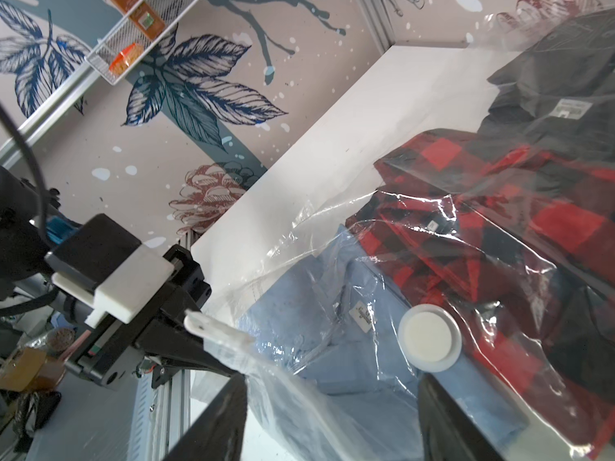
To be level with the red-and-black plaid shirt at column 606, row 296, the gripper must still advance 0.088 m.
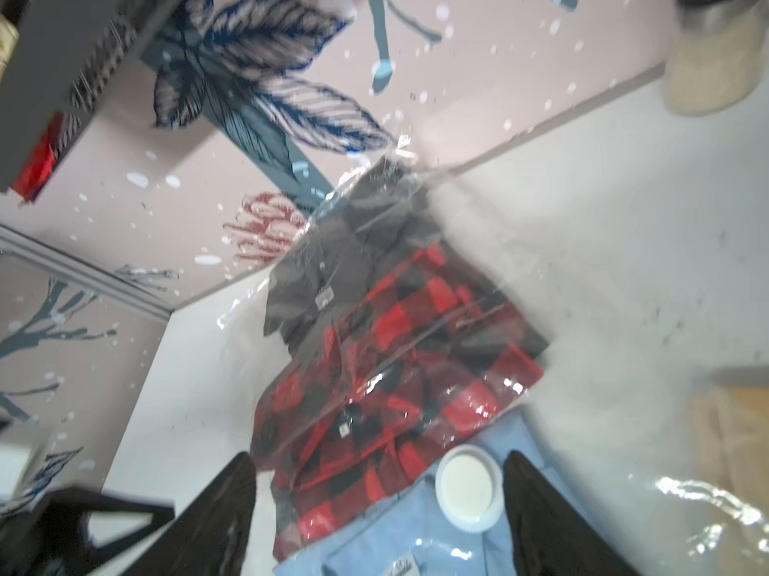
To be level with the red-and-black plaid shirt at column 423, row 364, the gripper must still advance 0.190 m.
